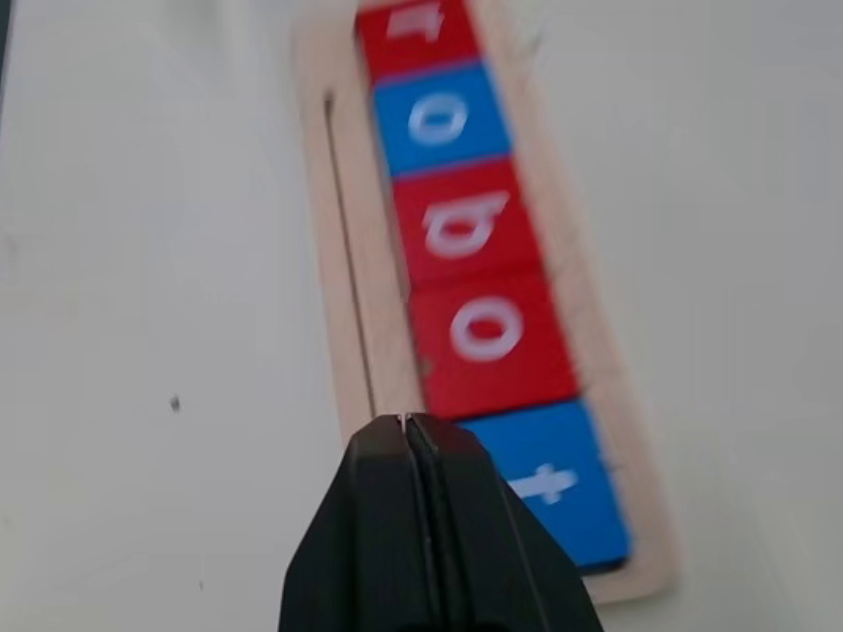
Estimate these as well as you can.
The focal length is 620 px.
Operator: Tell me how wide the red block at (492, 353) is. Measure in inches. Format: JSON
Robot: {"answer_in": 1.2}
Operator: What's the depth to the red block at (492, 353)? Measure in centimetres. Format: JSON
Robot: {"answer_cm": 13.8}
